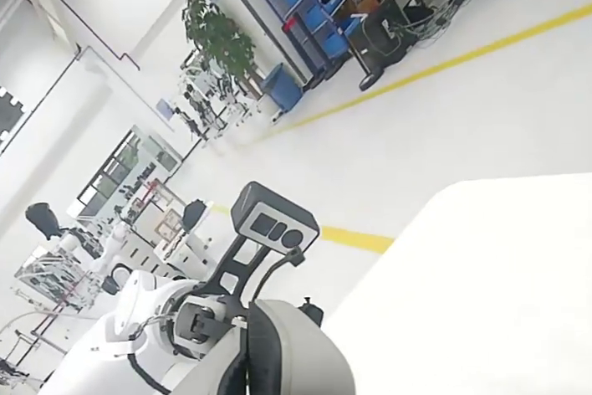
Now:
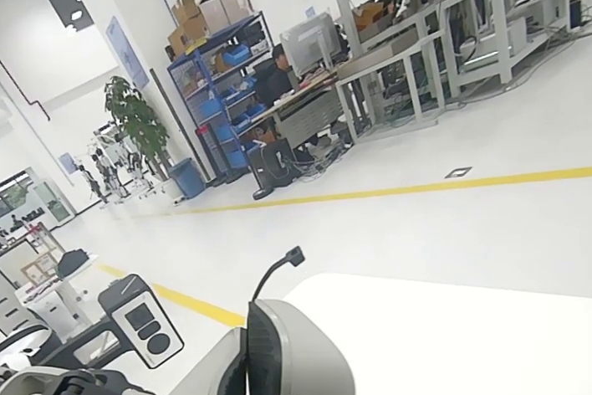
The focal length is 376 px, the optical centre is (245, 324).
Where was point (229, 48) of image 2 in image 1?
out of view
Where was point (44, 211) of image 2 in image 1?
[155, 165]
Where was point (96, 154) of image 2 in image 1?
[187, 91]
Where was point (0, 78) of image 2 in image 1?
[90, 42]
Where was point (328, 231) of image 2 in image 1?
[461, 107]
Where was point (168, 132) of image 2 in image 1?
[253, 41]
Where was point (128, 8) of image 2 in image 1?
out of view
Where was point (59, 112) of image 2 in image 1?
[146, 57]
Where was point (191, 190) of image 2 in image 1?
[287, 101]
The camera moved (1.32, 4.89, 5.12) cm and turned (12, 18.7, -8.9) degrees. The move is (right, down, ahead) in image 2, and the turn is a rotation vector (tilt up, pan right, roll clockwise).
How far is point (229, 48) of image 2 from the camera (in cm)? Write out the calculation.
In image 1: out of view, so can't triangulate
Depth ≈ 411.8 cm
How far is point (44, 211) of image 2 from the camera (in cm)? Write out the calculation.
In image 1: (155, 165)
Lens distortion: small
Corrected for the turn = (155, 165) rotated by (-12, -18.7, 8.9) degrees = (44, 215)
Disparity in y = 215 - 211 = 4 px, too small to triangulate
Depth ≈ 591.3 cm
